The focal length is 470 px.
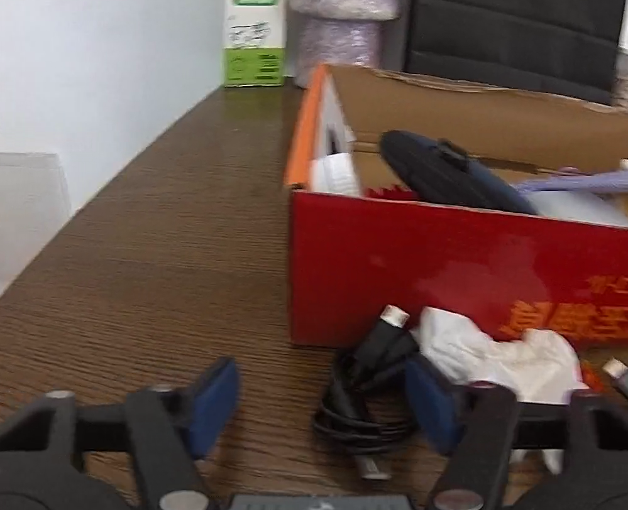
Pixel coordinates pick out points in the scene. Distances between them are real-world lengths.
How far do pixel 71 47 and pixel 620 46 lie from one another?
798 millimetres

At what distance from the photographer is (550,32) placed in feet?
1.482

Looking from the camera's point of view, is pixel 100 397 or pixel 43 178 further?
pixel 43 178

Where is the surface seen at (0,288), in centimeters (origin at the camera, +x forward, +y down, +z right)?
(97.1, 8.4, -77.2)

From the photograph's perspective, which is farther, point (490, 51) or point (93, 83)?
point (93, 83)

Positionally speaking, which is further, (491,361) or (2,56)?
(2,56)

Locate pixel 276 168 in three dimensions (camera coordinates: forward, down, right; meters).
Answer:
(0.347, -0.065, -0.028)

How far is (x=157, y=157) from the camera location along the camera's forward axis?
360mm

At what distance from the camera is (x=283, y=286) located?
0.758 feet

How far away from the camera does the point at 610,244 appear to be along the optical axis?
0.496 ft

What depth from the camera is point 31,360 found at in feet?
0.581

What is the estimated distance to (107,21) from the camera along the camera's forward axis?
0.614 metres

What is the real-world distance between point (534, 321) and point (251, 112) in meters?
0.368

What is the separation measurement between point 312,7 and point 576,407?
50.0 cm

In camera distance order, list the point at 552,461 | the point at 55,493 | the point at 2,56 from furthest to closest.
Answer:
the point at 2,56 → the point at 552,461 → the point at 55,493

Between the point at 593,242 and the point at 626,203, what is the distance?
11.6 cm

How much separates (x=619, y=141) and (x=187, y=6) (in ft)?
1.903

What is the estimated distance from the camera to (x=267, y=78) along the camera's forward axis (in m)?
0.551

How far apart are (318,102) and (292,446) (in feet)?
0.590

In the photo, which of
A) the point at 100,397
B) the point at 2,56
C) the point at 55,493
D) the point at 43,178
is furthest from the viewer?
the point at 43,178

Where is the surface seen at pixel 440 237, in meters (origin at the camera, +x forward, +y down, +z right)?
(0.156, -0.006, 0.043)

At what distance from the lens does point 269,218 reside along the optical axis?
0.286 m

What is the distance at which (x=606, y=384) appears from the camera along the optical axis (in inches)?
6.87
